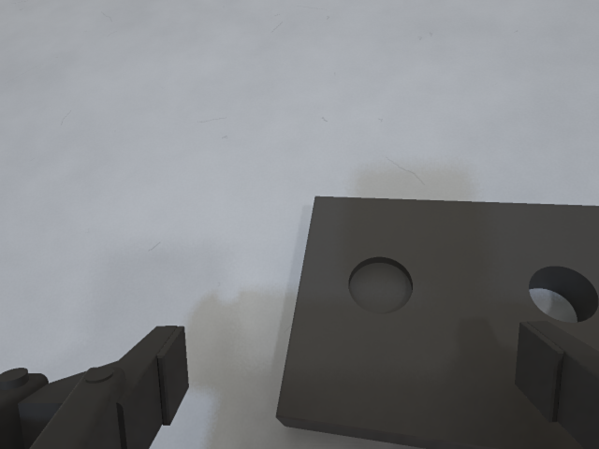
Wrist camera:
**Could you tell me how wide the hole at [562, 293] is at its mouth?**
1.8 centimetres

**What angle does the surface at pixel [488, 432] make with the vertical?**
90 deg

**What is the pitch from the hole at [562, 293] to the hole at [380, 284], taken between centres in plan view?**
5.2 centimetres

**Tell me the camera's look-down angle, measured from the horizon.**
54 deg

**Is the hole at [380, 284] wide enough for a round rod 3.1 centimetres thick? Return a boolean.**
False

